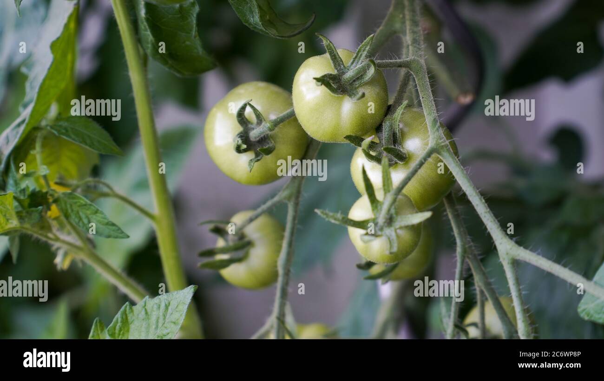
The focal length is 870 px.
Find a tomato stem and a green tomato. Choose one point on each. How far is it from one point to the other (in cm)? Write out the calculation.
Tomato stem: pixel (475, 270), depth ≈ 39.7 cm
Green tomato: pixel (414, 147), depth ≈ 36.8 cm
Offset in the image plane ≈ 6.3 cm
Depth offset = 39.7 - 36.8 = 2.9 cm
Distance = √(offset in the image plane² + depth offset²) = √(6.3² + 2.9²) = 6.9 cm
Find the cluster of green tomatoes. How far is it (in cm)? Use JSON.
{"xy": [328, 123], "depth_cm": 36.0}
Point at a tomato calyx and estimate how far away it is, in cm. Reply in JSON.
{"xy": [376, 211], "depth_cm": 34.6}
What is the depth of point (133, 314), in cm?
38.4
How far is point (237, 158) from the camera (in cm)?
41.0
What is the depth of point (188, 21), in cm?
41.4
